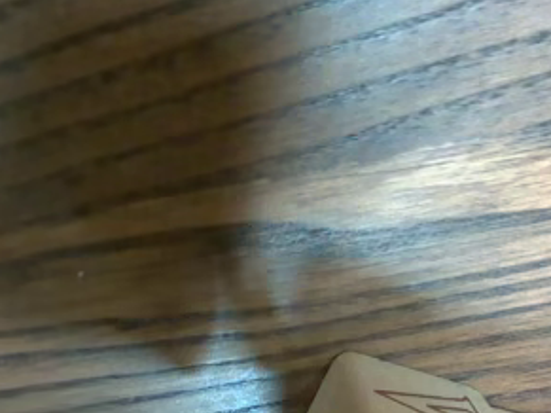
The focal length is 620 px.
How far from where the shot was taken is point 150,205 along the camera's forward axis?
0.095 metres

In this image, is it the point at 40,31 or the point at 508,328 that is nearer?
the point at 40,31

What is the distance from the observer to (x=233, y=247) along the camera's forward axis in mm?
99

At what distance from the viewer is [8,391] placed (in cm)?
10.3

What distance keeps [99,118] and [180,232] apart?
0.070 ft

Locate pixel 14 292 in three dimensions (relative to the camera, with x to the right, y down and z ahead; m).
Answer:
(-0.043, 0.014, 0.097)

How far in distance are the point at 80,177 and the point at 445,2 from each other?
5.9 cm

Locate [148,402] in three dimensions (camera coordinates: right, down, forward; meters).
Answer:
(-0.023, 0.035, 0.106)

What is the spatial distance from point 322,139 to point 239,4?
0.90 inches

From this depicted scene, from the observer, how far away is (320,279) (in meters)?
0.102

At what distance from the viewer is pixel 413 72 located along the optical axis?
0.093 meters

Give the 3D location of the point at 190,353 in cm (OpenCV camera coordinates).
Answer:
(-1.5, 2.5, 10.4)

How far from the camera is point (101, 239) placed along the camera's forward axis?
0.096 metres

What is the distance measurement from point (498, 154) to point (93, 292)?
6.8 centimetres

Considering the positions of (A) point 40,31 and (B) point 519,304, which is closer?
(A) point 40,31

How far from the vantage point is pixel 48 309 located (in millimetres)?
99

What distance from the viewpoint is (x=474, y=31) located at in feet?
0.303

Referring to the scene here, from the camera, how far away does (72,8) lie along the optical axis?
85 millimetres

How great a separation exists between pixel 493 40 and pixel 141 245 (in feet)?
0.201

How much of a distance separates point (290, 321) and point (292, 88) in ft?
0.127
